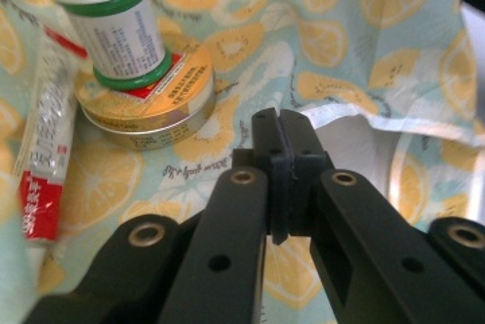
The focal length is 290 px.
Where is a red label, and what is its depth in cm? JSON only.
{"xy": [39, 193], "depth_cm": 13.8}
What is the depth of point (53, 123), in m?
0.154
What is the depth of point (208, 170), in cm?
17.6
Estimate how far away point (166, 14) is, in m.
0.217
